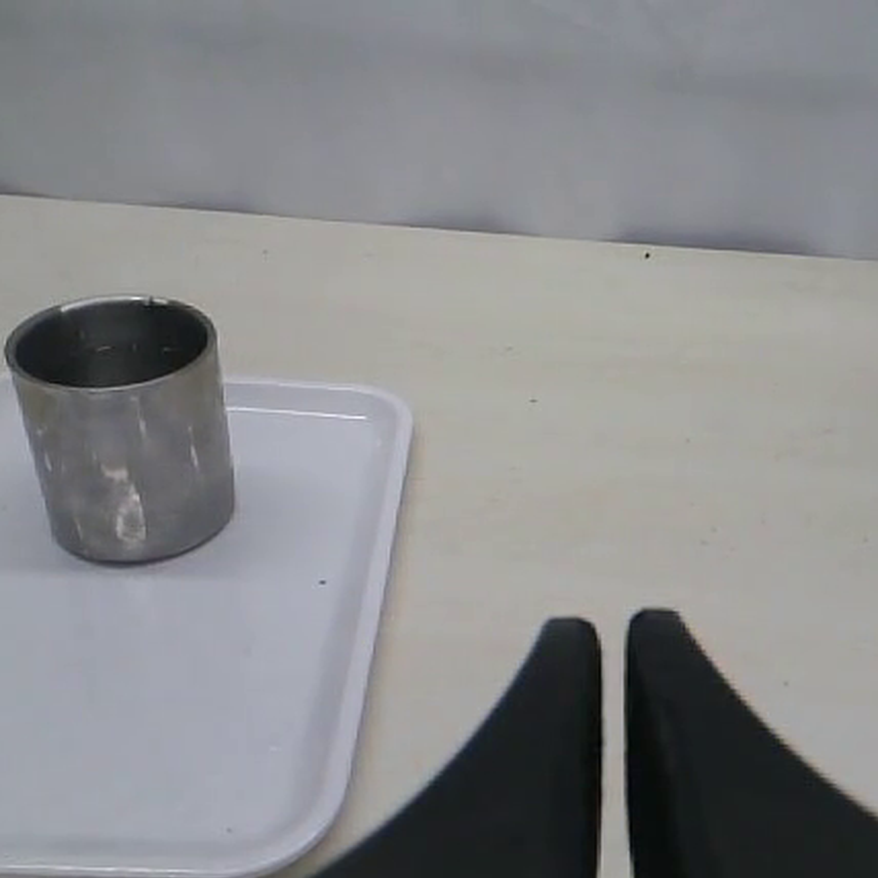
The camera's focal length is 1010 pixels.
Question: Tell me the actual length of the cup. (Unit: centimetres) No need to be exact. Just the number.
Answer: 11

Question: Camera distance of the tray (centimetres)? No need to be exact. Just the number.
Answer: 34

